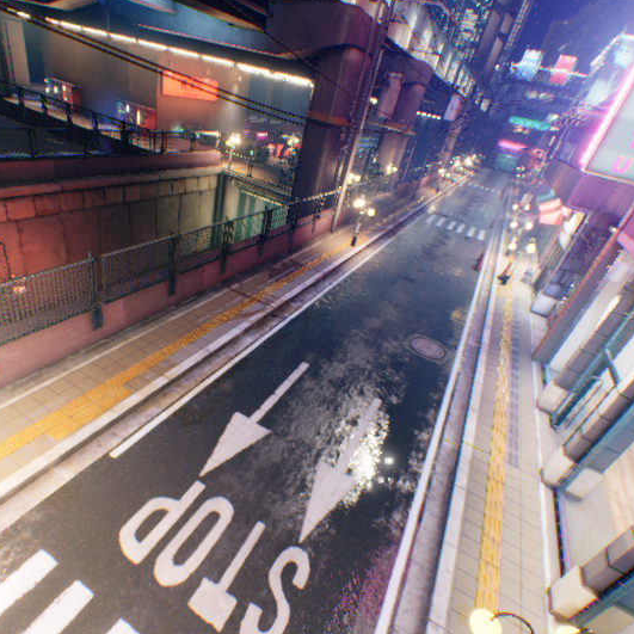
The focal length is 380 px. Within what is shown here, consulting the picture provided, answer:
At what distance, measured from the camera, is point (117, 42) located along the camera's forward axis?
29.1 m

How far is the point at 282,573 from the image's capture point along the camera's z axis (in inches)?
224

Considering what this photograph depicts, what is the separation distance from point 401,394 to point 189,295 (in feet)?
22.1

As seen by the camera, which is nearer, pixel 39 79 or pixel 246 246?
pixel 246 246

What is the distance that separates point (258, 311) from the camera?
1176 centimetres

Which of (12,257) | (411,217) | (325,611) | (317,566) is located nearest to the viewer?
(325,611)

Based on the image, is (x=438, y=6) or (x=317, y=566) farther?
(x=438, y=6)

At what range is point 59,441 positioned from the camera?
6.35 m

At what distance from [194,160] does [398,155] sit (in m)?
17.2

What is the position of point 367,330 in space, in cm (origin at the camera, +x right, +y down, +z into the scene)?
(162, 46, 1279)

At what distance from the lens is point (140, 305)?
9.54 m

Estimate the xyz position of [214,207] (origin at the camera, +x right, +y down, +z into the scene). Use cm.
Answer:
(-762, -800, 2786)

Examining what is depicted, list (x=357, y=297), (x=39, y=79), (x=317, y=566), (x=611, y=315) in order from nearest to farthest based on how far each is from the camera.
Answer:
(x=317, y=566) → (x=611, y=315) → (x=357, y=297) → (x=39, y=79)

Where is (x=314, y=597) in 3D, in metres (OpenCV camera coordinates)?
(-0.05, 4.16, 5.52)

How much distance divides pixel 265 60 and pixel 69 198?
12121 millimetres

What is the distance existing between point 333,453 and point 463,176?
198ft

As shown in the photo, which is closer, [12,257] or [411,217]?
[12,257]

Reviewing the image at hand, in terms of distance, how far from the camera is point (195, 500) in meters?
6.29

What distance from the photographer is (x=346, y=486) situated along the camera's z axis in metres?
7.33

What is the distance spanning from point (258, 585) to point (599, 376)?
12.2 m

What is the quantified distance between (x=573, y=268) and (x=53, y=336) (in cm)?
1774

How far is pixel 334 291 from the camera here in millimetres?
14742

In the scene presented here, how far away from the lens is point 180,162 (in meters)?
23.4
